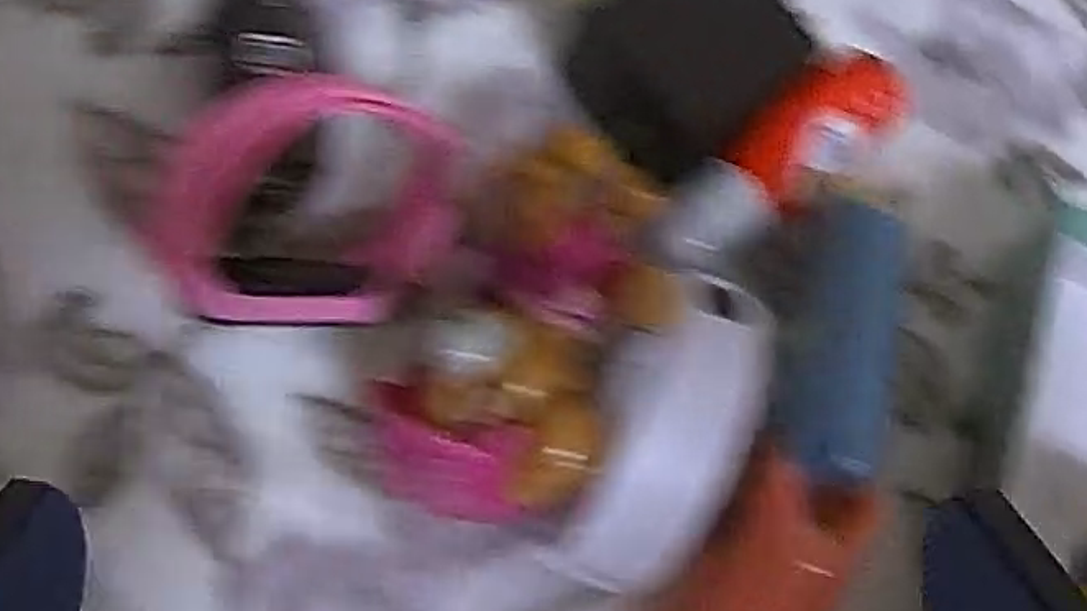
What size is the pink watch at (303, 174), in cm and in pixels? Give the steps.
True size: about 4.8 cm
Edges: (303, 74), (303, 324)
Size in pixels = 324 - 74 = 250 px
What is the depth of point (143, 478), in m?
0.191
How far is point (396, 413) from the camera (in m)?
0.175
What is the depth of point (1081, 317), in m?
0.236
